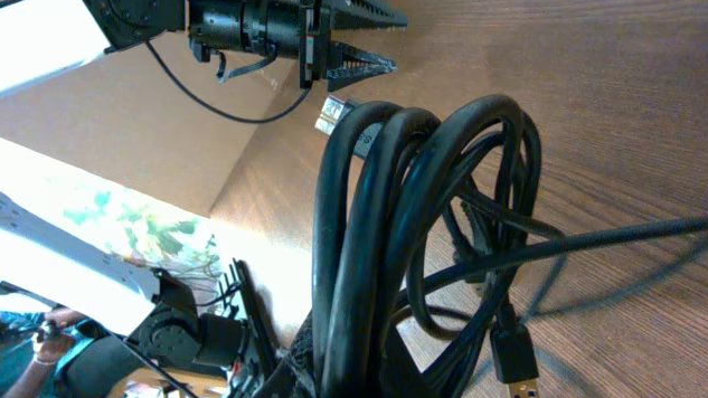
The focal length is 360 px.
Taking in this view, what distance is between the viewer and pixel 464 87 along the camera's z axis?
1.344 ft

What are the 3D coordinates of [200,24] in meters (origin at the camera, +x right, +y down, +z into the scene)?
(-0.142, -0.162, 0.332)

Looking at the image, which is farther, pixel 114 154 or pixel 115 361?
pixel 115 361

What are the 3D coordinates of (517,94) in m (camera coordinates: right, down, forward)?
(0.158, -0.101, 0.350)

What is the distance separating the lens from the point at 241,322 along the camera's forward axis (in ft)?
1.650

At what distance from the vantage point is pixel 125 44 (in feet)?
0.998

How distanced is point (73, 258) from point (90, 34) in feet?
0.700

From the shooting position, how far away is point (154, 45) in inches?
31.12

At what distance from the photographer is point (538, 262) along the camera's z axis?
270 mm

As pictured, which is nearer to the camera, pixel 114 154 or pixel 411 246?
pixel 411 246

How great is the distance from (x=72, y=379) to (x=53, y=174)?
136.6 centimetres

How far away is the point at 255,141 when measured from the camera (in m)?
0.931

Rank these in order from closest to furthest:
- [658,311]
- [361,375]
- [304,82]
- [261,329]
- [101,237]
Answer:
[361,375] → [658,311] → [304,82] → [261,329] → [101,237]

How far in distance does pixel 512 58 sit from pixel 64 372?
1.780 m

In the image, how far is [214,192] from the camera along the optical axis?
0.986m

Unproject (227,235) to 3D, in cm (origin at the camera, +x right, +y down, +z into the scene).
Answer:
(-28.1, 8.1, 80.4)

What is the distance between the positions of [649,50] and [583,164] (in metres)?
0.098

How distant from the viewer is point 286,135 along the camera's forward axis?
2.528ft

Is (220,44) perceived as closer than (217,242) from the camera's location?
Yes

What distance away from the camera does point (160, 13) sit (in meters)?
0.301

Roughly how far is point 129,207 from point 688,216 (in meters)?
2.813

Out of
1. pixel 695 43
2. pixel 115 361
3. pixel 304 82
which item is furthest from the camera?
pixel 115 361

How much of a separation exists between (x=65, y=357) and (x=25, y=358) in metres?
0.142
